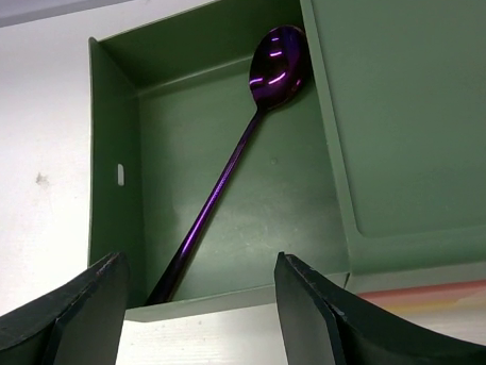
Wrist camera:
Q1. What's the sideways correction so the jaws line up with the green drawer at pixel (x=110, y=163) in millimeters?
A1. 56 mm left.

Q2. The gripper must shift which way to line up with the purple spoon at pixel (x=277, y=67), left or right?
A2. Right.

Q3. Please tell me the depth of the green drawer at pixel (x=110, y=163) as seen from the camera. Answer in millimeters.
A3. Roughly 261 mm.

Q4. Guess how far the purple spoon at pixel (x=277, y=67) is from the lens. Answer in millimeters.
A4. Roughly 269 mm.

